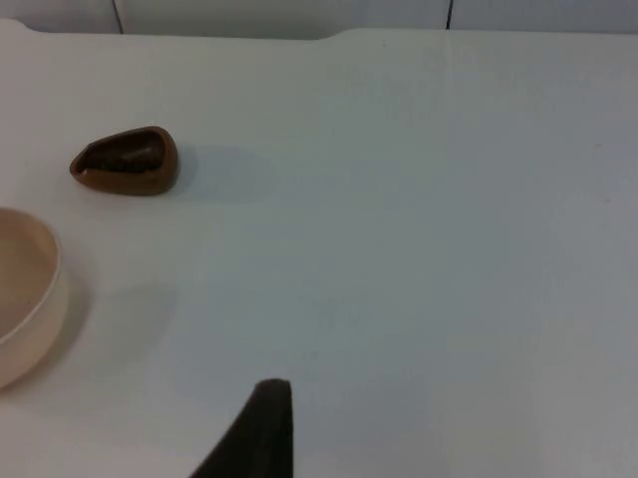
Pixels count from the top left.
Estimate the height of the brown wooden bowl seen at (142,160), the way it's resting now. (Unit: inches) 1.2 inches.
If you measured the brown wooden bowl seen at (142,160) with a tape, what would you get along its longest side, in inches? 3.6 inches.
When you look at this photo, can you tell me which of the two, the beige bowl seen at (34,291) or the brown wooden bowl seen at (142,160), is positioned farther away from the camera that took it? The brown wooden bowl.
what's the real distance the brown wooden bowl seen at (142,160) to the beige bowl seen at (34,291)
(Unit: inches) 6.2 inches.
